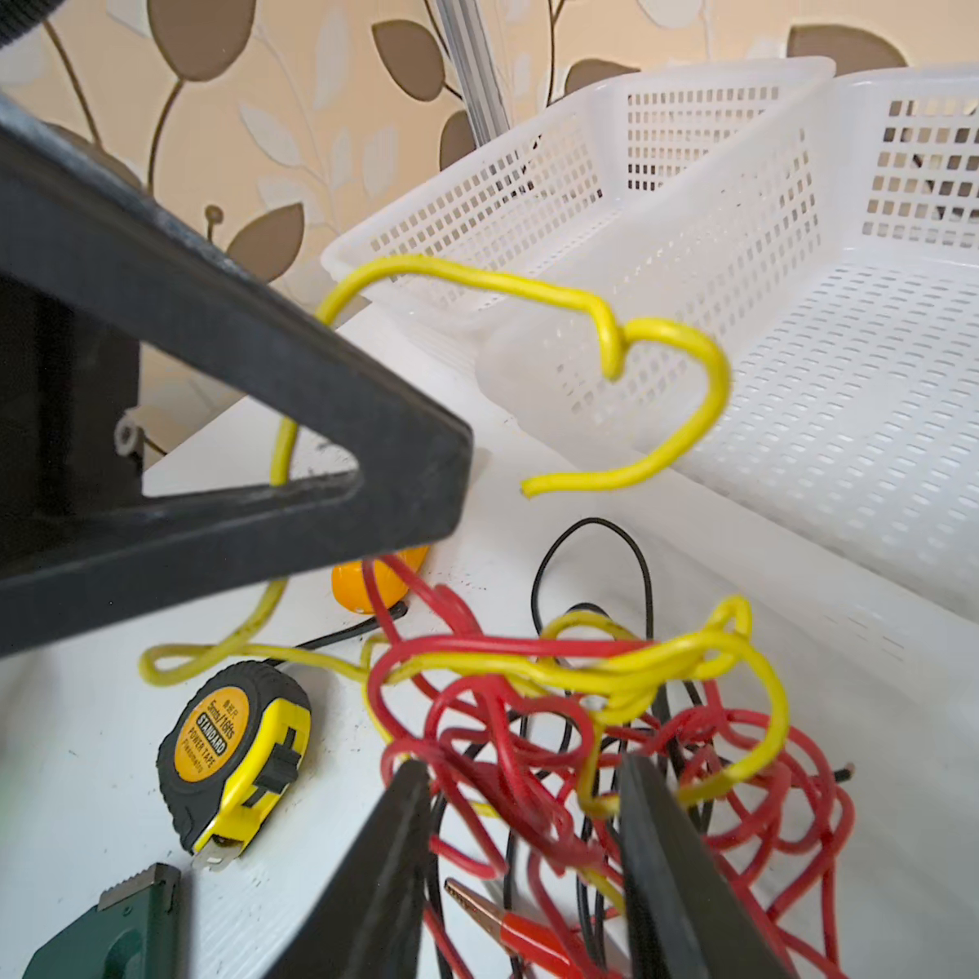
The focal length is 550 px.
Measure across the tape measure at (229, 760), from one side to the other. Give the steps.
Physical size: about 6.4 cm
Edges: (177, 724), (280, 797)
Size in pixels = sqrt((280 - 177)^2 + (797 - 724)^2) = 126 px
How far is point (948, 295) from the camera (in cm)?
35.0
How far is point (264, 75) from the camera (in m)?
0.55
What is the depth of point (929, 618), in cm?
13.9
